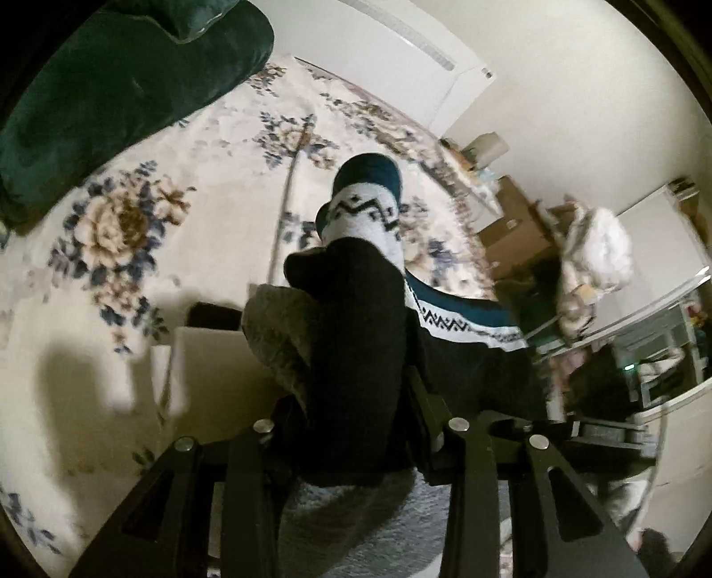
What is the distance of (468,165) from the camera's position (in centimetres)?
122.0

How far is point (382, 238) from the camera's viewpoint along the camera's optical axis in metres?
0.084

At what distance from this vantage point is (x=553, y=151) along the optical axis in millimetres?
1188

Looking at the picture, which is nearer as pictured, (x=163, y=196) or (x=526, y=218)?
(x=163, y=196)

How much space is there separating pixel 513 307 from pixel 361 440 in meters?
2.238

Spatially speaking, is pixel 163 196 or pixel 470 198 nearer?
pixel 163 196

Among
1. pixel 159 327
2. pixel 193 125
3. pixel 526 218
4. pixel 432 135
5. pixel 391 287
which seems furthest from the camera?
pixel 526 218

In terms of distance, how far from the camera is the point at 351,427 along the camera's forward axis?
0.231 feet

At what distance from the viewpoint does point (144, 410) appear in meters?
0.172

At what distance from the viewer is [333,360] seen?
7.4 centimetres

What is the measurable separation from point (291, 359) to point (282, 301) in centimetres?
2.1

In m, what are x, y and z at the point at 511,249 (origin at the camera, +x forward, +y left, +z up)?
(1.443, -0.929, 0.314)

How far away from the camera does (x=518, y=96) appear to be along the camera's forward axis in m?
0.915

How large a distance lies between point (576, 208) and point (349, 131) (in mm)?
1464

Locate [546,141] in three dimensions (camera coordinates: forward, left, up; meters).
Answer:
(1.135, -1.140, 0.969)

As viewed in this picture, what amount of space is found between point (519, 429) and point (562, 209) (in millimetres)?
1793

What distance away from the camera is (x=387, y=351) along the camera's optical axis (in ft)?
0.263

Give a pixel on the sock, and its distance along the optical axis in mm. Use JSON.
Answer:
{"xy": [356, 311], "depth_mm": 78}
